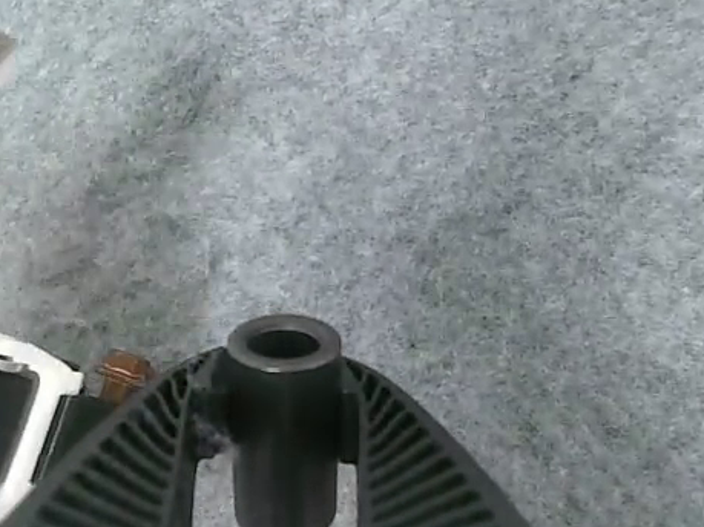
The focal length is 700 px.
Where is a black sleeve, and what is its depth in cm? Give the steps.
Position in the image: (282, 420)
Opposite edges: (213, 429), (344, 429)
Apparent size = 344 - 213 = 131 px
Real size ≈ 2.2 cm
Distance = focal length * real size / apparent size = 700 * 2.2 / 131 = 11.8 cm
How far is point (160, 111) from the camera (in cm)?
29.6
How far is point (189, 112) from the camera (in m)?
0.291
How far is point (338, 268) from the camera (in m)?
0.245
